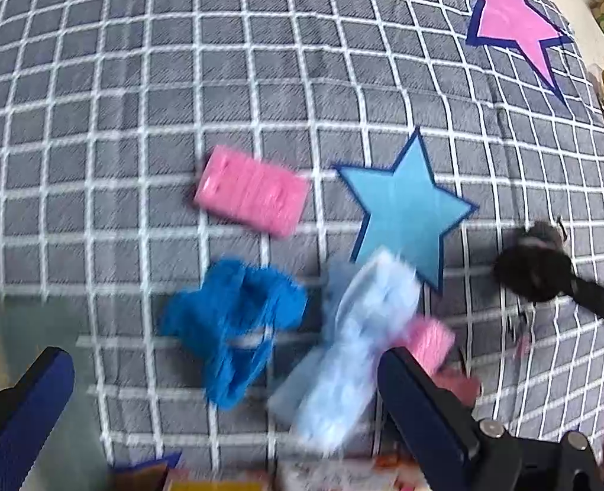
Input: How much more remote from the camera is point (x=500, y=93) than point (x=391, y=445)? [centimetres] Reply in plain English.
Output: That's about 5.0 cm.
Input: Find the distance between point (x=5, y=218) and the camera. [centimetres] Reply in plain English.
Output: I'd estimate 21.8 cm.
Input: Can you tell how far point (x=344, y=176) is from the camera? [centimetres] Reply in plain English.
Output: Its depth is about 27.5 cm.
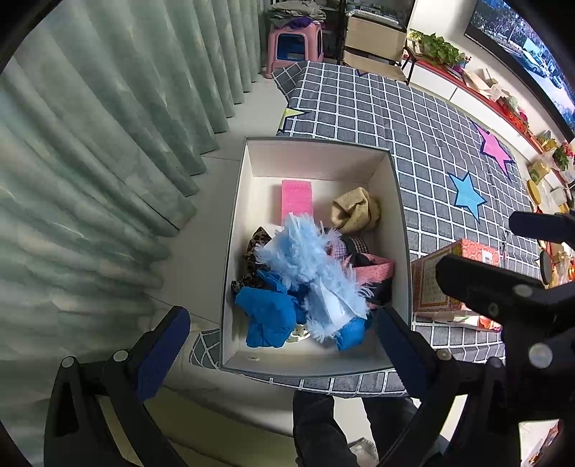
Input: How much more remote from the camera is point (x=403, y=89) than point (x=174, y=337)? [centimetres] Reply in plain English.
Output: That's about 34.3 cm.
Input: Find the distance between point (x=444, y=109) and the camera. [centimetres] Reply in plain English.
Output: I'd estimate 42.0 cm.
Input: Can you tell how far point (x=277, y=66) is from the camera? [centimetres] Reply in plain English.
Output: Its depth is about 115.0 cm.
